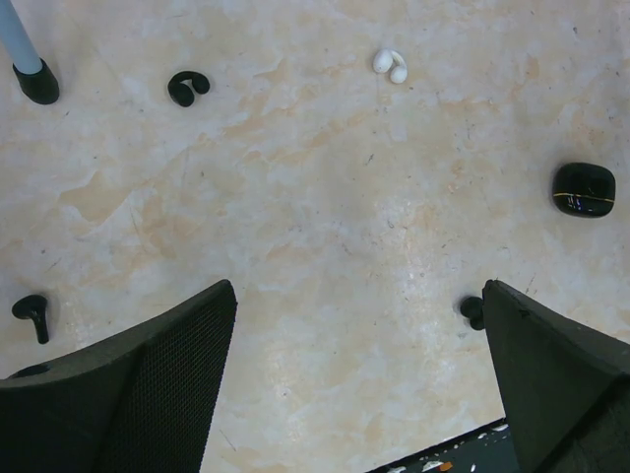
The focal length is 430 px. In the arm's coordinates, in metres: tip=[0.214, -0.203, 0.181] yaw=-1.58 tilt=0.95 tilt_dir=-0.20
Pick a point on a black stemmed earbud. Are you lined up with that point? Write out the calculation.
Black stemmed earbud: at (31, 315)
Spot straight below the gripper: (301, 274)
Gap right in the image ≈ -0.170 m
Gap up in the image ≈ -0.025 m
Image right, in the arm's axes = (cos(yaw), sin(yaw)) = (cos(-1.58), sin(-1.58)) = (-0.009, -1.000)
Image up, in the arm's axes = (-sin(yaw), cos(yaw)) = (1.000, -0.009)
Move = gap right × image right + gap up × image up = -0.170 × (-0.009, -1.000) + (-0.025) × (1.000, -0.009) = (-0.023, 0.170) m
Target = tip + move = (0.214, -0.203) + (-0.023, 0.170) = (0.191, -0.033) m
Length of the move = √((-0.023)² + 0.170²) = 0.172 m
Lined up (within 0.02 m)? 0.172 ≥ 0.02, so no
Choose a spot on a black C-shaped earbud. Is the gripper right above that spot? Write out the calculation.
Black C-shaped earbud: at (184, 91)
Spot straight below the gripper: (301, 274)
Gap right in the image ≈ -0.081 m
Gap up in the image ≈ 0.122 m
Image right, in the arm's axes = (cos(yaw), sin(yaw)) = (cos(-1.58), sin(-1.58)) = (-0.009, -1.000)
Image up, in the arm's axes = (-sin(yaw), cos(yaw)) = (1.000, -0.009)
Move = gap right × image right + gap up × image up = -0.081 × (-0.009, -1.000) + 0.122 × (1.000, -0.009) = (0.123, 0.080) m
Target = tip + move = (0.214, -0.203) + (0.123, 0.080) = (0.337, -0.123) m
Length of the move = √(0.123² + 0.080²) = 0.147 m
Lined up (within 0.02 m)? 0.147 ≥ 0.02, so no
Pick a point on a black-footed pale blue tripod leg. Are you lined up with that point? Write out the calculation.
Black-footed pale blue tripod leg: at (33, 84)
Spot straight below the gripper: (301, 274)
Gap right in the image ≈ -0.165 m
Gap up in the image ≈ 0.114 m
Image right, in the arm's axes = (cos(yaw), sin(yaw)) = (cos(-1.58), sin(-1.58)) = (-0.009, -1.000)
Image up, in the arm's axes = (-sin(yaw), cos(yaw)) = (1.000, -0.009)
Move = gap right × image right + gap up × image up = -0.165 × (-0.009, -1.000) + 0.114 × (1.000, -0.009) = (0.115, 0.164) m
Target = tip + move = (0.214, -0.203) + (0.115, 0.164) = (0.329, -0.039) m
Length of the move = √(0.115² + 0.164²) = 0.200 m
Lined up (within 0.02 m)? 0.200 ≥ 0.02, so no
